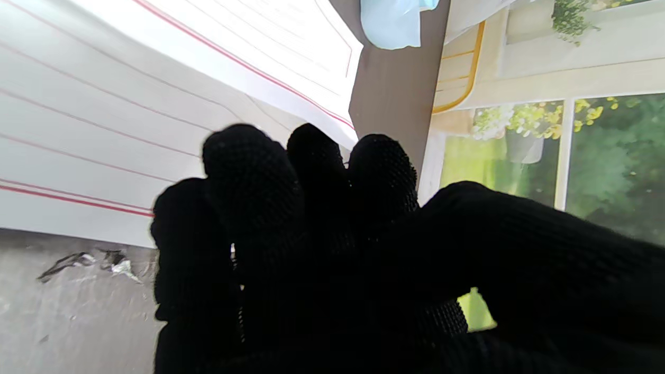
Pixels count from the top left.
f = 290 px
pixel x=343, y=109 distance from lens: 30 centimetres
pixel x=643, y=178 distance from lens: 35 centimetres
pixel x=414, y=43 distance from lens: 31 centimetres
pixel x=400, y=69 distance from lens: 41 centimetres
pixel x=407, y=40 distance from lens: 31 centimetres
